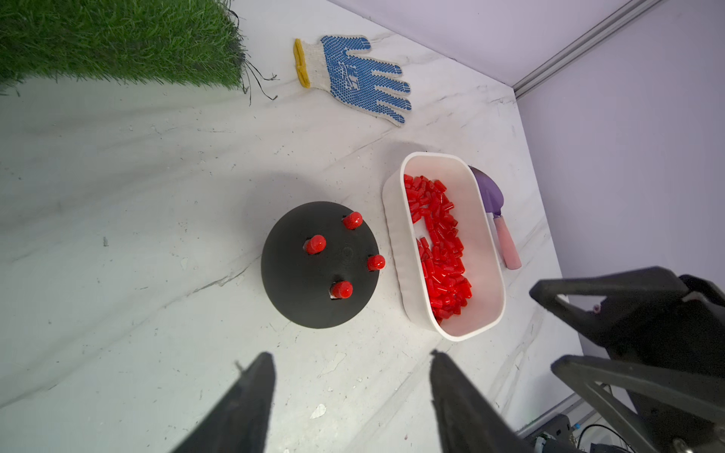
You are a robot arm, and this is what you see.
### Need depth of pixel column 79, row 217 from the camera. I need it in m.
0.228

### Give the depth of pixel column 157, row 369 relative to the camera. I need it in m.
0.229

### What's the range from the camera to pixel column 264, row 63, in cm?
35.4

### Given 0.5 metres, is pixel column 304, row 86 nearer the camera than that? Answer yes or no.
Yes

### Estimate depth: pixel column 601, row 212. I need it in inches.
23.6

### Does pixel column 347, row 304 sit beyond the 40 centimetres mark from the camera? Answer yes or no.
No

